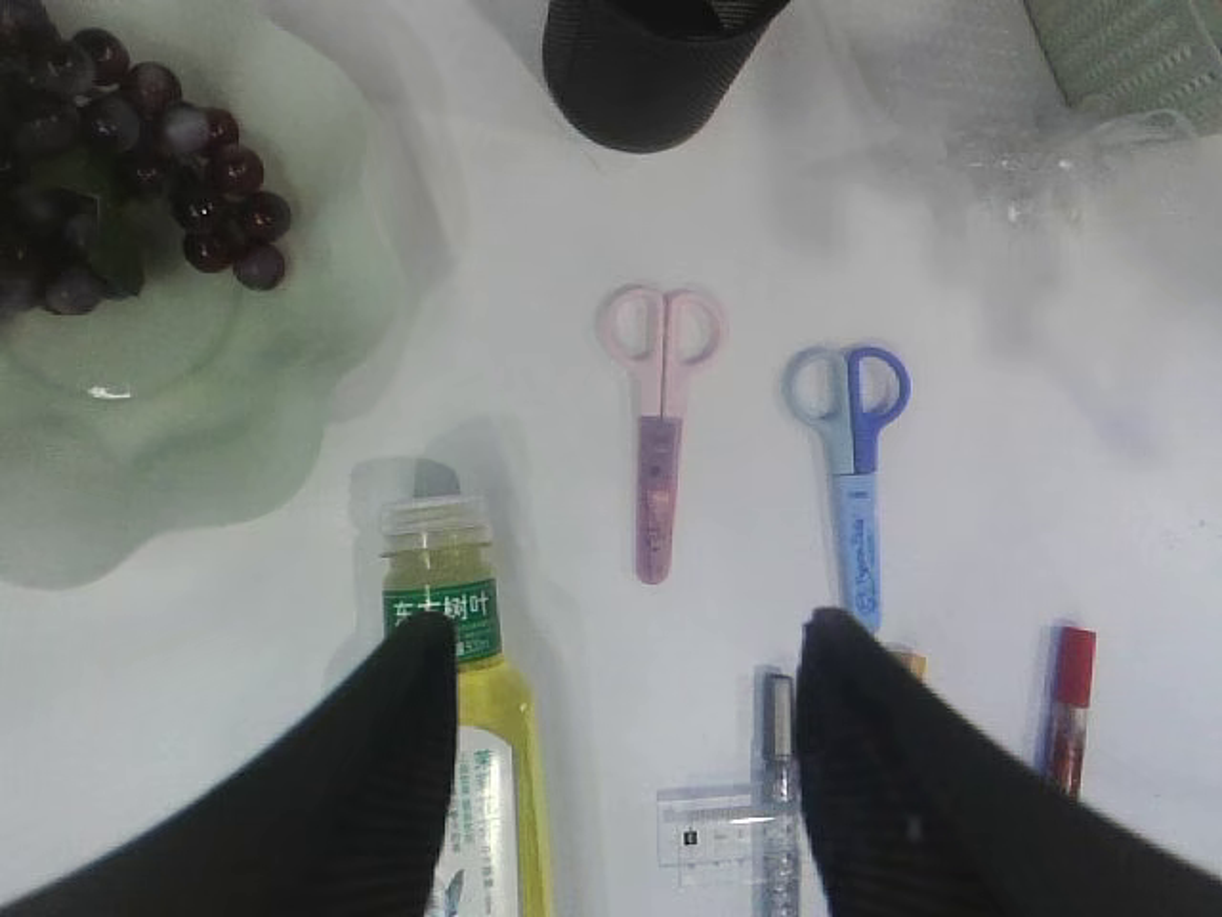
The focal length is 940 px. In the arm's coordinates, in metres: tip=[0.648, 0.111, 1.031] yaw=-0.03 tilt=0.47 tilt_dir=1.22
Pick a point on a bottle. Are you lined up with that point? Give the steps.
Bottle: pixel (493, 870)
Spot straight below the gripper: (515, 556)
Gap right in the image ≈ -0.009 m
Gap up in the image ≈ -0.098 m
Image right, in the arm's axes = (cos(yaw), sin(yaw)) = (cos(-0.03), sin(-0.03)) = (1.000, -0.030)
Image up, in the arm's axes = (-sin(yaw), cos(yaw)) = (0.030, 1.000)
Move = gap right × image right + gap up × image up = -0.009 × (1.000, -0.030) + (-0.098) × (0.030, 1.000) = (-0.012, -0.098) m
Goal = tip + move = (0.648, 0.111) + (-0.012, -0.098) = (0.636, 0.013) m
Length of the move = √((-0.012)² + (-0.098)²) = 0.099 m
Lined up (within 0.02 m)? 0.099 ≥ 0.02, so no
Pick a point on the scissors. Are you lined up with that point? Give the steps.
Scissors: pixel (846, 428)
Spot straight below the gripper: (515, 556)
Gap right in the image ≈ 0.139 m
Gap up in the image ≈ 0.054 m
Image right, in the arm's axes = (cos(yaw), sin(yaw)) = (cos(-0.03), sin(-0.03)) = (1.000, -0.030)
Image up, in the arm's axes = (-sin(yaw), cos(yaw)) = (0.030, 1.000)
Move = gap right × image right + gap up × image up = 0.139 × (1.000, -0.030) + 0.054 × (0.030, 1.000) = (0.141, 0.050) m
Goal = tip + move = (0.648, 0.111) + (0.141, 0.050) = (0.789, 0.161) m
Length of the move = √(0.141² + 0.050²) = 0.150 m
Lined up (within 0.02 m)? 0.150 ≥ 0.02, so no
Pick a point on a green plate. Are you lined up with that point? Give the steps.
Green plate: pixel (159, 411)
Spot straight below the gripper: (515, 556)
Gap right in the image ≈ -0.136 m
Gap up in the image ≈ 0.055 m
Image right, in the arm's axes = (cos(yaw), sin(yaw)) = (cos(-0.03), sin(-0.03)) = (1.000, -0.030)
Image up, in the arm's axes = (-sin(yaw), cos(yaw)) = (0.030, 1.000)
Move = gap right × image right + gap up × image up = -0.136 × (1.000, -0.030) + 0.055 × (0.030, 1.000) = (-0.134, 0.059) m
Goal = tip + move = (0.648, 0.111) + (-0.134, 0.059) = (0.514, 0.170) m
Length of the move = √((-0.134)² + 0.059²) = 0.146 m
Lined up (within 0.02 m)? 0.146 ≥ 0.02, so no
